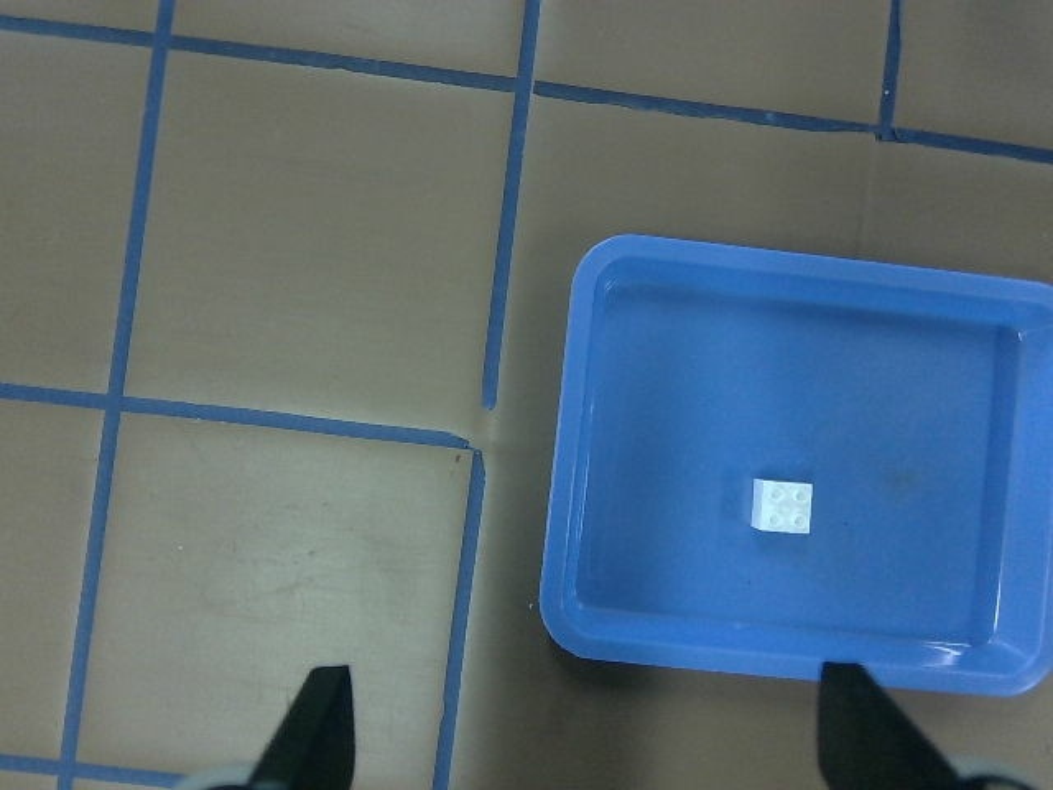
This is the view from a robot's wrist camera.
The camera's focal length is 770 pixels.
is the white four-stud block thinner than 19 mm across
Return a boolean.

false

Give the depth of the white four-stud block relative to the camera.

477 mm

